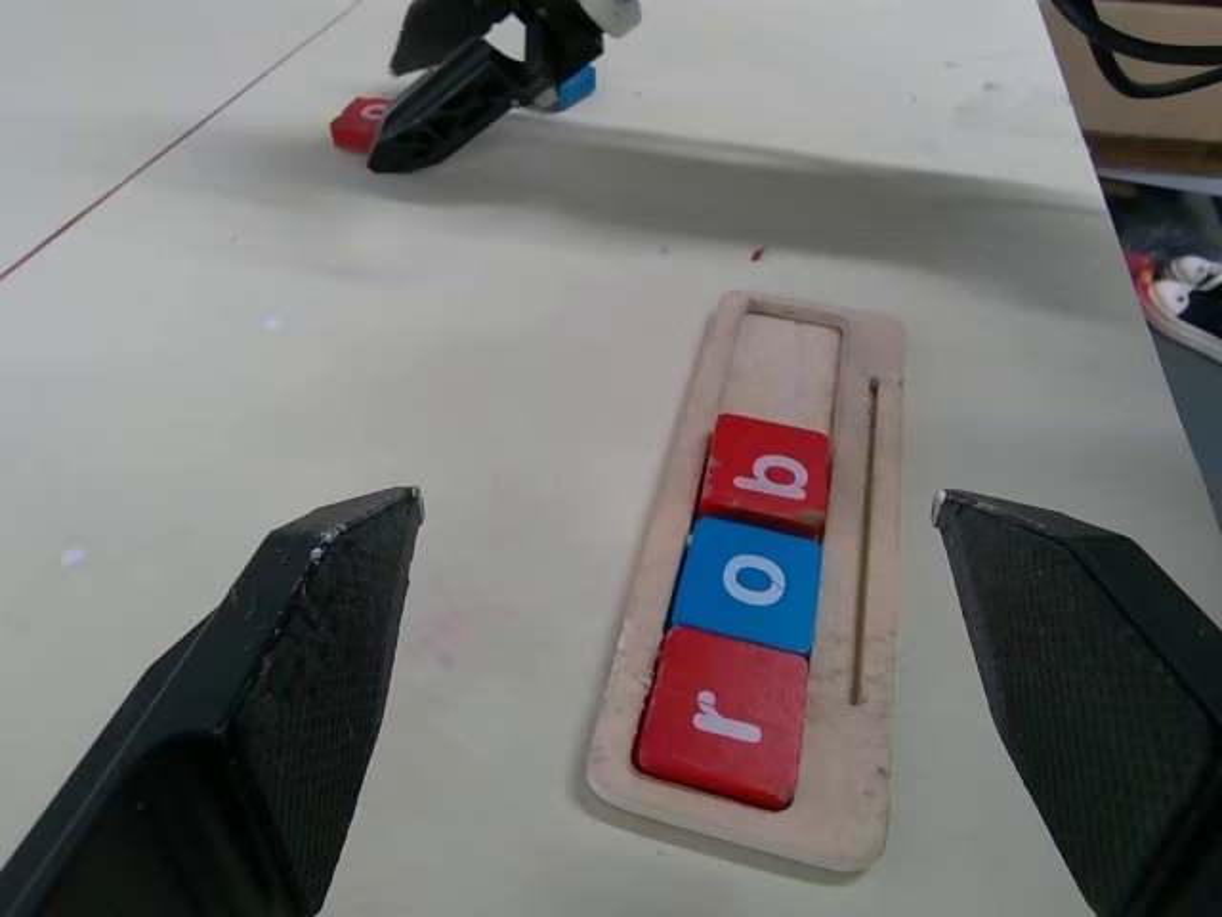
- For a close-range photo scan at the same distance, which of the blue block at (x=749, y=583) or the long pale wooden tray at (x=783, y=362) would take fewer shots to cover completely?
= the blue block
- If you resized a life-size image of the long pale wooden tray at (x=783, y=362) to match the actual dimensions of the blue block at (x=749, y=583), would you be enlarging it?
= no
